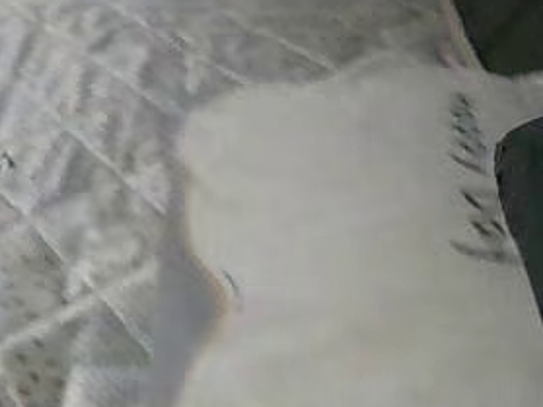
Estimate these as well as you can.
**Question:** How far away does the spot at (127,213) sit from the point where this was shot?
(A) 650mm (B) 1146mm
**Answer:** (A) 650mm

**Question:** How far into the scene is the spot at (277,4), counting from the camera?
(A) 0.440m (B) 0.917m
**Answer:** (B) 0.917m

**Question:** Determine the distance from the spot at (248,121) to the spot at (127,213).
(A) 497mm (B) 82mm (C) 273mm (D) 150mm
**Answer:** (D) 150mm

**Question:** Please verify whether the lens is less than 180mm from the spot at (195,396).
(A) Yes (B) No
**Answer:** (B) No

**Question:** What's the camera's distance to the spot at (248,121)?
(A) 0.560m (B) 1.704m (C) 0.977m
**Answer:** (A) 0.560m

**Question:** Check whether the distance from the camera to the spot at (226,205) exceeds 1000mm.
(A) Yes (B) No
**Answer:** (B) No

